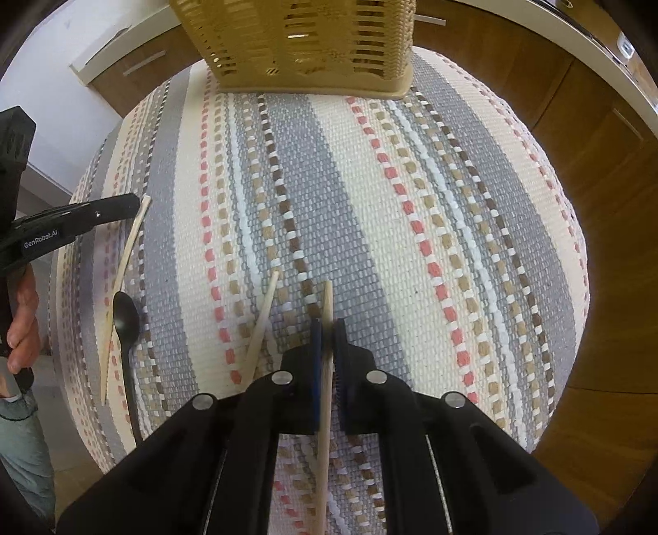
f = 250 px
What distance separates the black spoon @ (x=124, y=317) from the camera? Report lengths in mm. Looks like 136 mm.
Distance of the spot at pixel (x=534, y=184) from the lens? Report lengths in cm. Roughly 13.1 cm from the viewpoint.
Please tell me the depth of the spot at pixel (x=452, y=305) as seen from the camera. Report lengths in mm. 124 mm or so.
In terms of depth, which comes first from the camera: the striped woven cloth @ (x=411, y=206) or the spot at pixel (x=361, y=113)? The striped woven cloth @ (x=411, y=206) is closest.
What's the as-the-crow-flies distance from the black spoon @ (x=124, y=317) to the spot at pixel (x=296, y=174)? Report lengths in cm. Best guess: 15.9 cm.
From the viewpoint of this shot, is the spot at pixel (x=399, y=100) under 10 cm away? no
